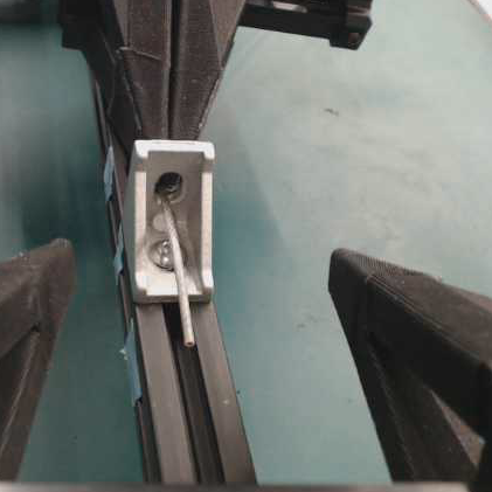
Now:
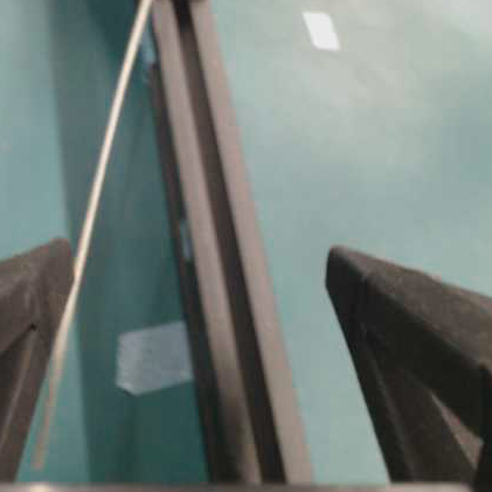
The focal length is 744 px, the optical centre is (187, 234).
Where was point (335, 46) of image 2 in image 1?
hidden
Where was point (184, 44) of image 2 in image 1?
[180, 373]
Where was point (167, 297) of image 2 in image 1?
out of view
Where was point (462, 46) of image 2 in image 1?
out of view
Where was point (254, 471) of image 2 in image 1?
out of view
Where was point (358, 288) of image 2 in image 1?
on the gripper
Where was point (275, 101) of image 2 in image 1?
[309, 408]
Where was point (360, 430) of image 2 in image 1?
out of view
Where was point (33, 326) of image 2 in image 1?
on the gripper
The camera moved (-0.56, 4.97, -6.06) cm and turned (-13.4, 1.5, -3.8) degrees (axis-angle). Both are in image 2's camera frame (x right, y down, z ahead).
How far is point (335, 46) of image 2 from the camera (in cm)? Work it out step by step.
Match in image 1: hidden, so can't triangulate
Estimated depth ≈ 29.3 cm
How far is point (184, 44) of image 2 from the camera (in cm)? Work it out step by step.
Match in image 1: (180, 373)
Lens distortion: small
Without the rotation = (180, 373) rotated by (13.4, -1.5, 3.8) degrees = (157, 196)
Disparity in y = 196 - 44 = 152 px
Pixels from centre = 196 - 234 = -38 px
Depth = (focal length · move down - pixels from centre · move ahead) / disparity = (744 · 4.97 - (-38) · (-6.06)) / 152 = (3697.68 - 230.28) / 152 = 3467.4 / 152 = 22.8 cm
